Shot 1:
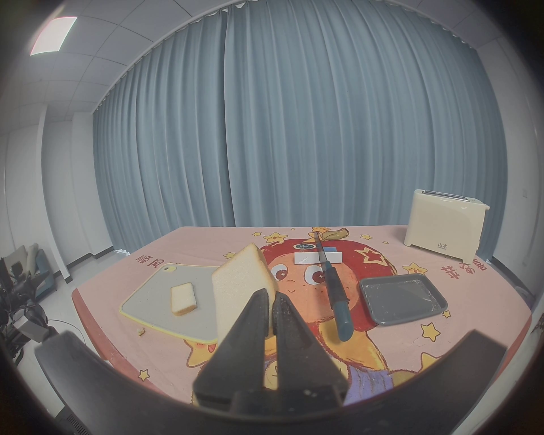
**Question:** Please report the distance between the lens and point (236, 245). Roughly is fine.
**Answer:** 0.46 metres

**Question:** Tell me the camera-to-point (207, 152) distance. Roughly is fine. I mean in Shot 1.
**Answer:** 1.06 metres

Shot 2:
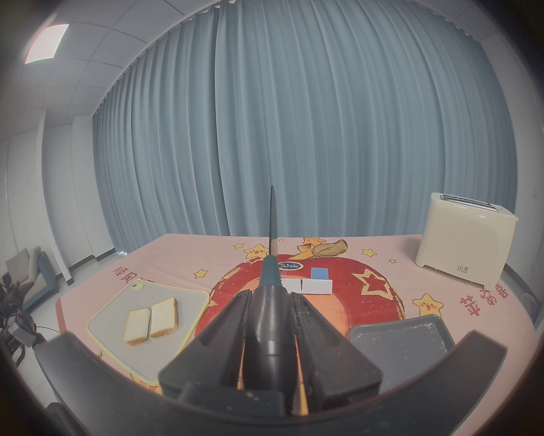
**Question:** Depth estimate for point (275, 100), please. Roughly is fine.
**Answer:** 0.76 metres

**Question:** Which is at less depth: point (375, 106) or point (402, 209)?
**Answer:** point (375, 106)

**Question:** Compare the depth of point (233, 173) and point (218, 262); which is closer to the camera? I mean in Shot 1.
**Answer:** point (218, 262)

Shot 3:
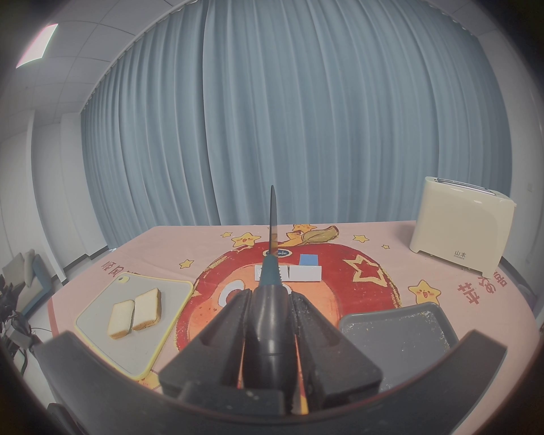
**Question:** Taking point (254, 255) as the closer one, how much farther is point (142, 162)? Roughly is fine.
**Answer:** 0.74 metres

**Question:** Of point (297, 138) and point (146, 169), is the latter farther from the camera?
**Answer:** yes

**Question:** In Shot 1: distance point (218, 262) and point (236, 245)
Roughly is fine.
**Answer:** 0.10 metres

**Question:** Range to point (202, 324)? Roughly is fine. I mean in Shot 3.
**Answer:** 0.17 metres

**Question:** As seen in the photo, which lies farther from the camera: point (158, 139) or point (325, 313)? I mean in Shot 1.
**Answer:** point (158, 139)

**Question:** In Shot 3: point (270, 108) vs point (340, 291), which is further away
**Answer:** point (270, 108)

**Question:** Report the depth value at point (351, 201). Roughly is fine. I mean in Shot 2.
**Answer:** 0.86 metres

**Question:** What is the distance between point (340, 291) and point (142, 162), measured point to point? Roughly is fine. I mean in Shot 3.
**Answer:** 1.73 metres

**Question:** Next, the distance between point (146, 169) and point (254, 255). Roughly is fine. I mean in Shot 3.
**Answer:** 1.49 metres

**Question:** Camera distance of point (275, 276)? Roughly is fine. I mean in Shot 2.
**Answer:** 0.08 metres

